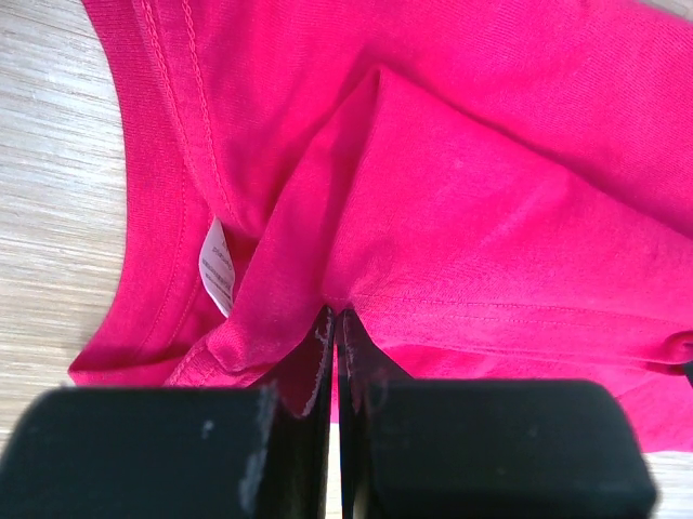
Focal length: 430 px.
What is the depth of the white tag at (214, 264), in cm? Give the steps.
Actual size ≈ 2.6 cm
Edge pixels: (206, 234), (228, 313)
Size in pixels = sqrt((228 - 206)^2 + (313 - 234)^2) = 82 px
Depth = focal length * actual size / size in pixels = 430 * 2.6 / 82 = 13.6 cm
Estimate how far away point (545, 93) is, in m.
0.128
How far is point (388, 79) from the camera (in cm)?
11.7
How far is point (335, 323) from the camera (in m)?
0.128
